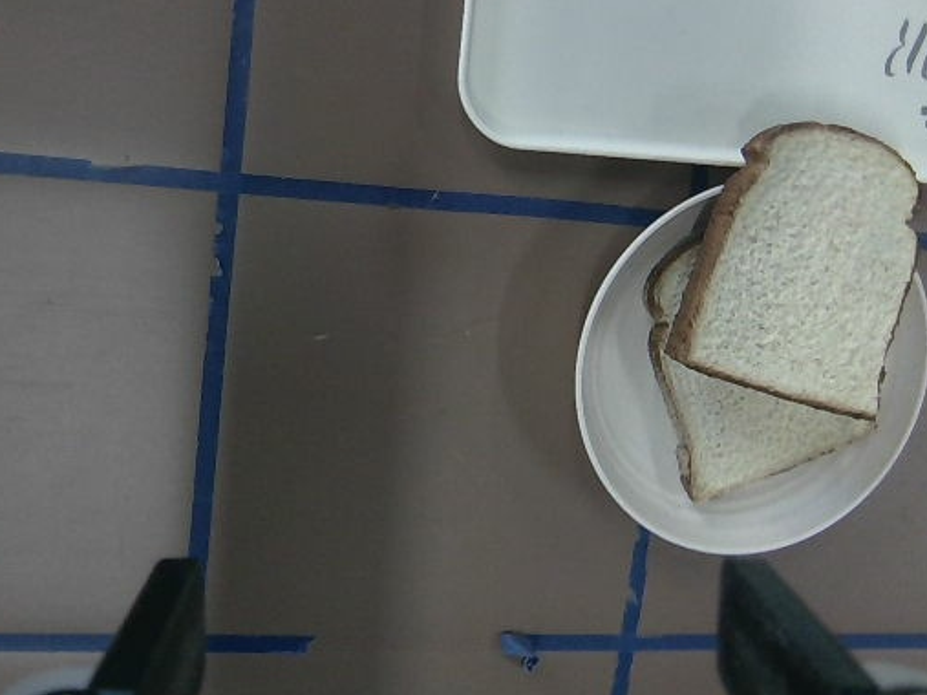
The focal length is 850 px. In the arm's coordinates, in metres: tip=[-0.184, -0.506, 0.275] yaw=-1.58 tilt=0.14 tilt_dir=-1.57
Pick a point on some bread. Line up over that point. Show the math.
Bread: at (799, 280)
Where the gripper would land: (340, 331)
Gap right in the picture ≈ 0.220 m
Gap up in the picture ≈ 0.023 m
Picture right, in the arm's axes = (cos(yaw), sin(yaw)) = (cos(-1.58), sin(-1.58)) = (-0.009, -1.000)
Picture up, in the arm's axes = (-sin(yaw), cos(yaw)) = (1.000, -0.009)
Move = gap right × picture right + gap up × picture up = 0.220 × (-0.009, -1.000) + 0.023 × (1.000, -0.009) = (0.021, -0.220) m
Target = tip + move = (-0.184, -0.506) + (0.021, -0.220) = (-0.163, -0.726) m
Distance to move = √(0.021² + (-0.220)²) = 0.221 m
Lined up already (within 0.02 m)? 0.221 ≥ 0.02, so no
